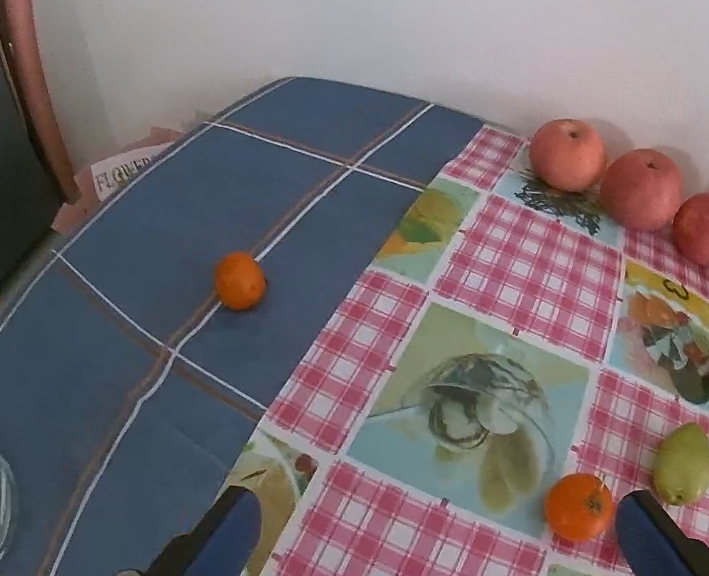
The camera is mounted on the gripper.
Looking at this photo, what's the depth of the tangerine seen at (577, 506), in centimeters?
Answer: 16.2 centimeters
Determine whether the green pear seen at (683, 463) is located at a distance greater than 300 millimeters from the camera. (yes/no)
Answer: No
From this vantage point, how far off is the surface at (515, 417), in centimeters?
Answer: 22.2 centimeters
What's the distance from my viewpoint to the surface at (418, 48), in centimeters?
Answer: 43.5 centimeters
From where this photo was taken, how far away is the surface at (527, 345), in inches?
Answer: 9.9 inches
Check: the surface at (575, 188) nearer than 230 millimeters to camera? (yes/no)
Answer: No
